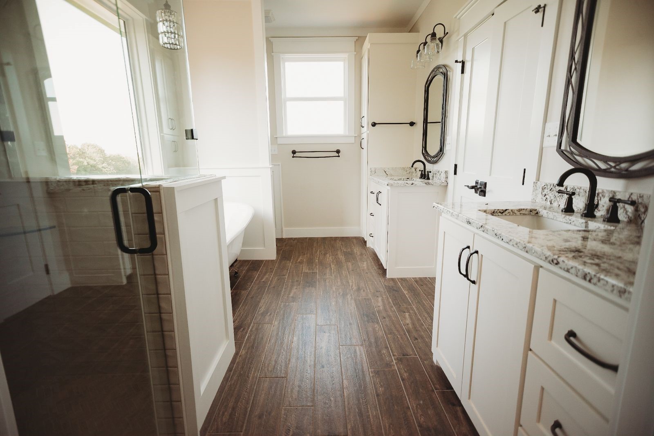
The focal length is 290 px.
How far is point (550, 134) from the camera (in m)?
1.380
